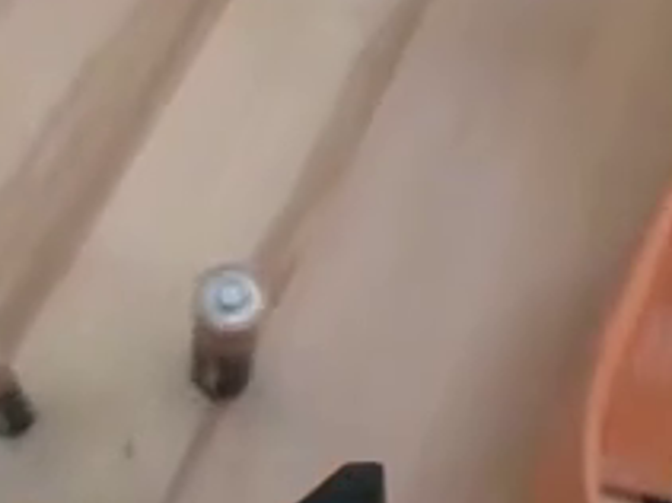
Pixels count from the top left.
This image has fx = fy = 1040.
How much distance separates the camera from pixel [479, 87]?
Roughly 0.277 m.
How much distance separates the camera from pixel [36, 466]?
Roughly 0.221 m.
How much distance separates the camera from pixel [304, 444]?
Roughly 0.231 m.
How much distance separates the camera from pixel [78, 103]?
Roughly 0.257 m.
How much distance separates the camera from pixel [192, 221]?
Roughly 0.249 m.
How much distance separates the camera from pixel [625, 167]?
Roughly 0.274 m.
